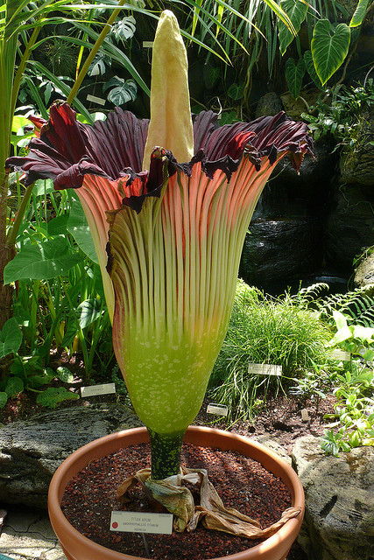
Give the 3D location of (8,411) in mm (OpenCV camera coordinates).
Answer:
(-760, 560, 1979)

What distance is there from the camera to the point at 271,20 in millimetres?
4969

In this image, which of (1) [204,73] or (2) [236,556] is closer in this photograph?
(2) [236,556]

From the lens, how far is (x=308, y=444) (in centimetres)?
166

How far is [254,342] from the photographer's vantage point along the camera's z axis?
2404 mm

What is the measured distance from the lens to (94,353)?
7.76 ft

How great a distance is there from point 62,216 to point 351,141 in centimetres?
331

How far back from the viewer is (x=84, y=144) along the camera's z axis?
31.3 inches

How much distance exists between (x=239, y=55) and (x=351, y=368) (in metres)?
4.13

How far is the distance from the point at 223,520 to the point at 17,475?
3.29 ft

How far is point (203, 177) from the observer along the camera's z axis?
2.11ft

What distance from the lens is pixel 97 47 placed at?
146 centimetres

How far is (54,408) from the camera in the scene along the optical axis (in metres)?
1.97

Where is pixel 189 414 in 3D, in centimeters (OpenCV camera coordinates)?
(0, 23, 80)

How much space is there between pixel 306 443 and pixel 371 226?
3.68 meters

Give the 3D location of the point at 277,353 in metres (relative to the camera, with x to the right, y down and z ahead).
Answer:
(0.47, 0.38, 2.43)

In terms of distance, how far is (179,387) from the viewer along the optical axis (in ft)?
2.48

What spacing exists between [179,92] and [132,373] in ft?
1.47

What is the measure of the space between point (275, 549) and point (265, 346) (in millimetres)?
1713

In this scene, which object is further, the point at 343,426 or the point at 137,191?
the point at 343,426

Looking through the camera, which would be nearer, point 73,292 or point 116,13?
point 116,13

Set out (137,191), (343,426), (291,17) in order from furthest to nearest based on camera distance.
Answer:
(291,17) > (343,426) > (137,191)

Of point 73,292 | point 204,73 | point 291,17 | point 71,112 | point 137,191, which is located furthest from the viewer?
point 204,73
